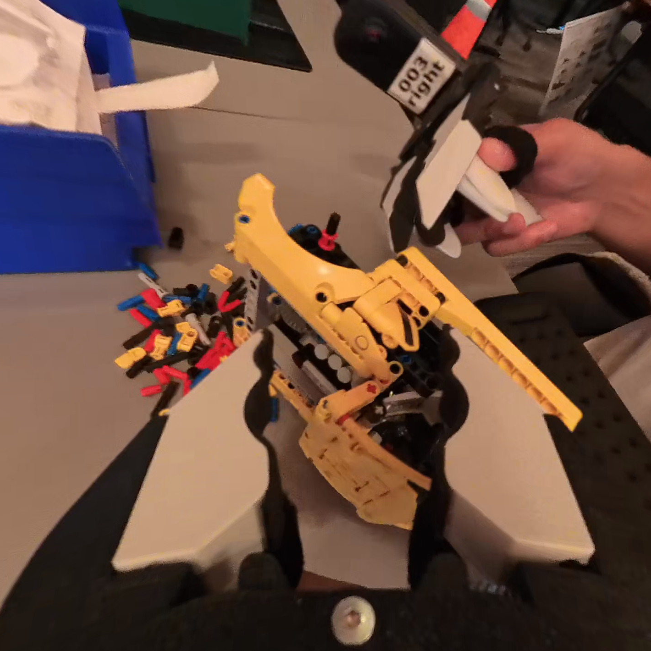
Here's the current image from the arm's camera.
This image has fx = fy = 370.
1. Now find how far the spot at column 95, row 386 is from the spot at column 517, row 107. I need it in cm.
Somewhere around 306.9 centimetres.
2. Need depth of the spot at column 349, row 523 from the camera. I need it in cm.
Depth: 20.6 centimetres.
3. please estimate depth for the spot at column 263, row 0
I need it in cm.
Around 56.6 centimetres.
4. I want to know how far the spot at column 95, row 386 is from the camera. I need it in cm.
It's 22.0 centimetres away.
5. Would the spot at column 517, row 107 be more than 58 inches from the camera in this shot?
yes
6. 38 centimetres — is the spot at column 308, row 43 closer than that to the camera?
no
